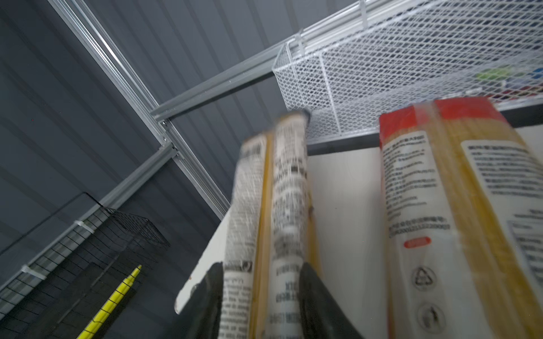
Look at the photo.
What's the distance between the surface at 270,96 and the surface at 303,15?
13.7 cm
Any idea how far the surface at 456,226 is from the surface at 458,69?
18.6 cm
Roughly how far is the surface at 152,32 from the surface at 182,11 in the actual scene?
9.9 cm
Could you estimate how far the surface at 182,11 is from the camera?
35.4 cm
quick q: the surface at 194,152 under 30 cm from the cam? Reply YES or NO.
NO
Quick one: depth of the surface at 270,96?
39.1 cm
